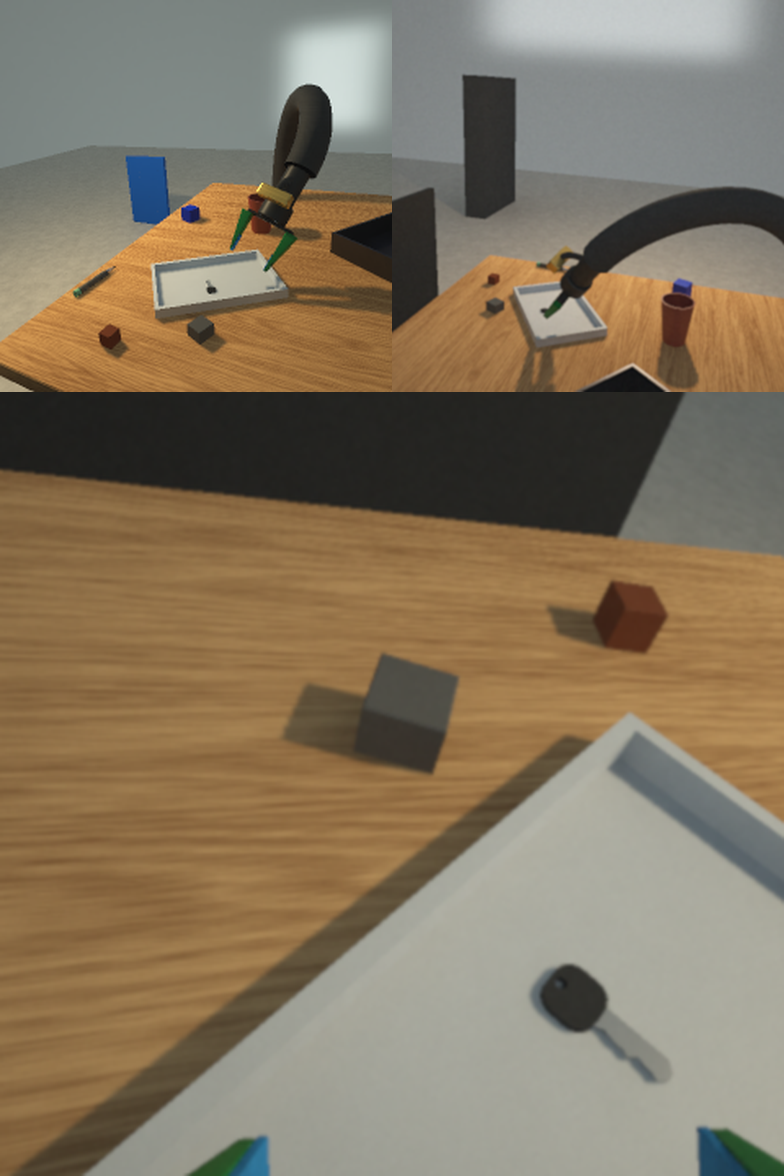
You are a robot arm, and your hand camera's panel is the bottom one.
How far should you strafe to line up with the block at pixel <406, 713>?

That's 2.4 centimeters left.

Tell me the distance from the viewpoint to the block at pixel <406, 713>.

The block at pixel <406, 713> sits about 23.2 centimeters away.

